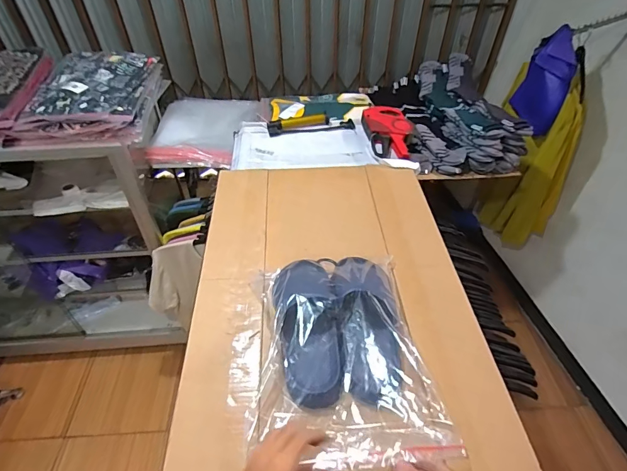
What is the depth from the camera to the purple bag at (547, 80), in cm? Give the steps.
Edge pixels: (572, 29), (525, 121)
Real size across the view ≈ 37.2 cm
Size in pixels = √((572 - 525)² + (121 - 29)²) = 103 px
Focal length ≈ 380 px
Depth = focal length × real size / size in pixels = 380 × 37.2 / 103 = 137.2 cm
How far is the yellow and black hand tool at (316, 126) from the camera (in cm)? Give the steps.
Edge pixels: (267, 128), (352, 120)
Real size across the view ≈ 25.5 cm
Size in pixels = √((352 - 267)² + (128 - 120)²) = 85 px
Depth = focal length × real size / size in pixels = 380 × 25.5 / 85 = 114.0 cm
